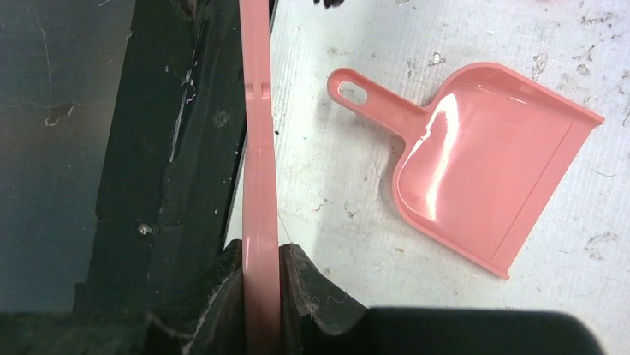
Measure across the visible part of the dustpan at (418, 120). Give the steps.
True size ≈ 20.2 cm
Endpoints: (334, 71), (549, 196)
Apparent size = √((549 − 334)² + (196 − 71)²) = 249 px
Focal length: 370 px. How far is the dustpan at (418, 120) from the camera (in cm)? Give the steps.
Depth = focal length × true size / apparent size = 370 × 20.2 / 249 = 30.0 cm
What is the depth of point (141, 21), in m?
0.36
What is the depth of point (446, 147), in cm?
31.2
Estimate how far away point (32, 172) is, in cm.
38.3
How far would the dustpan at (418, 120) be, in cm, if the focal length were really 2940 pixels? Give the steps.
Depth = focal length × true size / apparent size = 2940 × 20.2 / 249 = 238.5 cm
